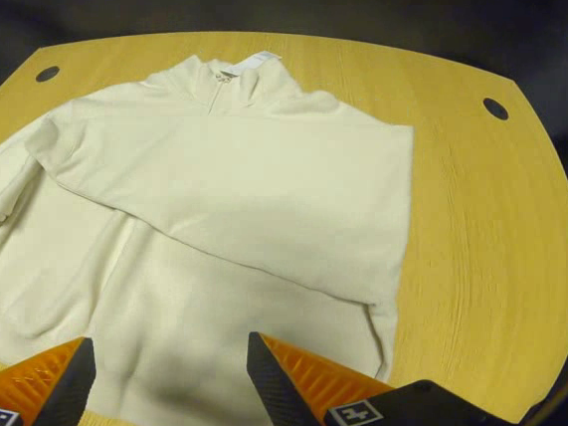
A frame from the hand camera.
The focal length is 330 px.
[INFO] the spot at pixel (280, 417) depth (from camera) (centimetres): 10.0
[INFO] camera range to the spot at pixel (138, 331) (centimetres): 23.0
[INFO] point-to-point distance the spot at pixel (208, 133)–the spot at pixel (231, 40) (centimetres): 29.2
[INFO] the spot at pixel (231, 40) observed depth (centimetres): 50.9
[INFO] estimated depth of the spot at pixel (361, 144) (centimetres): 36.4
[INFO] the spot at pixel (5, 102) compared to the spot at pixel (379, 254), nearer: spot at pixel (379, 254)
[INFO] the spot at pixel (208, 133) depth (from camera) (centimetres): 36.3
